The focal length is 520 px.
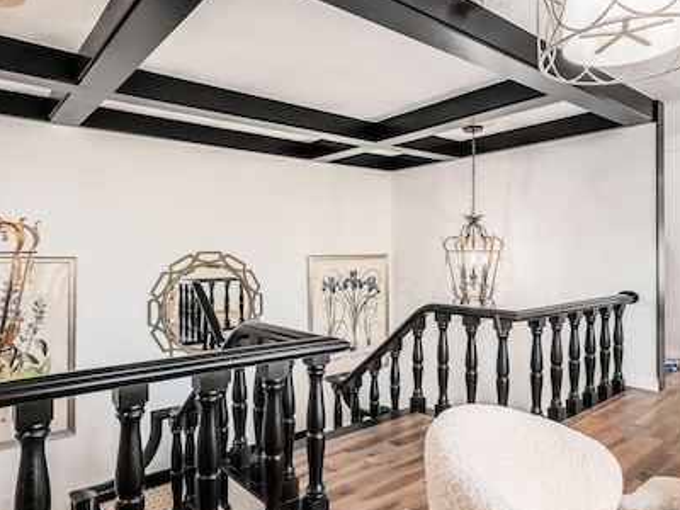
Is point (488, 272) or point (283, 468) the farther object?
point (488, 272)

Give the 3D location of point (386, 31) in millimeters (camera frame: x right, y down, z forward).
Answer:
(275, -1208, 2891)

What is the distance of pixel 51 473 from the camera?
4.24 metres

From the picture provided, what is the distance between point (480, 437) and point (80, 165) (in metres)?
4.37

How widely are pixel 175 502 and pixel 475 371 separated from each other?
2.16 metres

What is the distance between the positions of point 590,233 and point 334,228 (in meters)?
2.80

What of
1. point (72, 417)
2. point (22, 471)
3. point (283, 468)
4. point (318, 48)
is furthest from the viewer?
point (72, 417)

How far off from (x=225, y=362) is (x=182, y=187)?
357 cm

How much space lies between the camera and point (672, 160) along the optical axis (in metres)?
4.92

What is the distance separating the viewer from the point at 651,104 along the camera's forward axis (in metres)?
3.89

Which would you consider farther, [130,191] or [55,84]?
[130,191]

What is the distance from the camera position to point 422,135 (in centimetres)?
450

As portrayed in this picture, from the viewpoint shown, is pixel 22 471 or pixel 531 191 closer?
pixel 22 471

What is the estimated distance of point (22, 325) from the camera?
14.2 ft

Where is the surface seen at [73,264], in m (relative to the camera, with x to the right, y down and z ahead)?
(-2.11, 0.10, 4.49)

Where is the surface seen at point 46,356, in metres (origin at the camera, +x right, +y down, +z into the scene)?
(-2.28, 0.82, 4.37)

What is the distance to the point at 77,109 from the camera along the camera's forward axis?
3929 millimetres

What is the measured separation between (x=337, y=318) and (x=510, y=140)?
271cm

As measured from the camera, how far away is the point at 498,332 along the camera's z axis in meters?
2.98

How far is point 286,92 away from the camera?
401cm

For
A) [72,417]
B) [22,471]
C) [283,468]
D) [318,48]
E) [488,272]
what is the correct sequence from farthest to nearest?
[488,272], [72,417], [318,48], [283,468], [22,471]

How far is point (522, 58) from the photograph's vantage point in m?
2.71

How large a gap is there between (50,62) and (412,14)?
2216 millimetres
